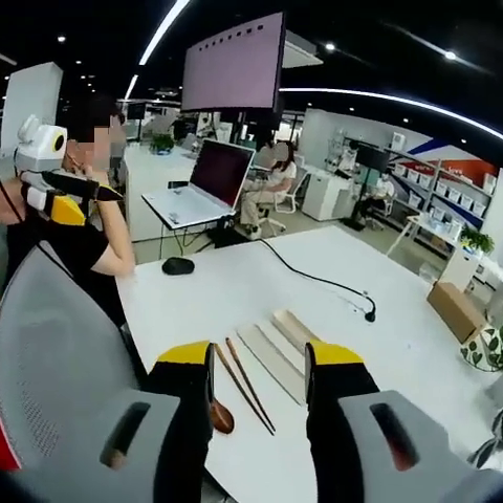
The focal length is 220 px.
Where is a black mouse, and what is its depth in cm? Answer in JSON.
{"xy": [178, 267], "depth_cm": 63.2}
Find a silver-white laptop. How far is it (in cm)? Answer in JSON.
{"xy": [208, 183], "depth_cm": 90.3}
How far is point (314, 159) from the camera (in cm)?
571.4
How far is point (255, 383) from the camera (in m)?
0.38
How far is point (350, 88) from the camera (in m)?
3.72
